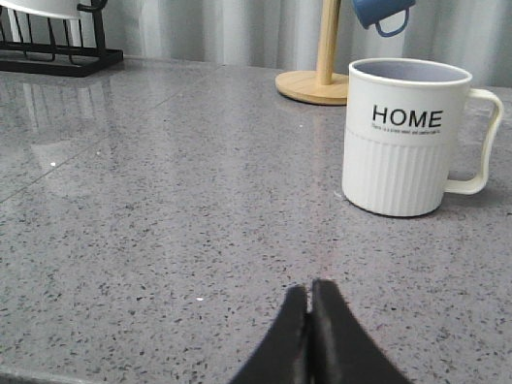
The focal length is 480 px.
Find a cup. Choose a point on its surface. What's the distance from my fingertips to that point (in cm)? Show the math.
Where the fingertips would meet: at (319, 321), depth ≈ 11.7 cm
Cup: at (408, 138), depth ≈ 30.7 cm
Forward = object depth − fingertip depth = 30.7 − 11.7 = 19.0 cm
Right of the fingertips ≈ 6.2 cm
Down from the fingertips ≈ -6.6 cm
Straight-line distance = √(forward² + right² + down²) = √(19.0² + 6.2² + (-6.6)²) = 21.0 cm
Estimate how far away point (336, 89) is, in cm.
60.9
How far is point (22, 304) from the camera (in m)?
0.232
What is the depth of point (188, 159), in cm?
40.6
